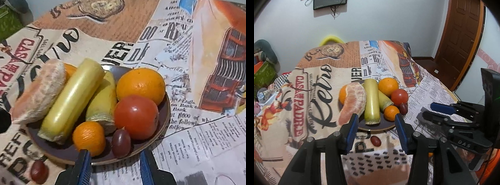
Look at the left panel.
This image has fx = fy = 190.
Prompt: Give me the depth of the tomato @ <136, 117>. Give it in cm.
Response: 19.1 cm.

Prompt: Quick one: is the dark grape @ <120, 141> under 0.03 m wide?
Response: Yes

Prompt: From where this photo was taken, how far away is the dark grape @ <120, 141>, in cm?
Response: Roughly 18.4 cm.

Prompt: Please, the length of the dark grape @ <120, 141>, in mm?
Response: About 28 mm, I think.

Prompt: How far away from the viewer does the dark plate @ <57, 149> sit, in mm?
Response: Depth: 212 mm.

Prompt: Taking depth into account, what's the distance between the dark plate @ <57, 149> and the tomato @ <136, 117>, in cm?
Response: Around 9.8 cm.

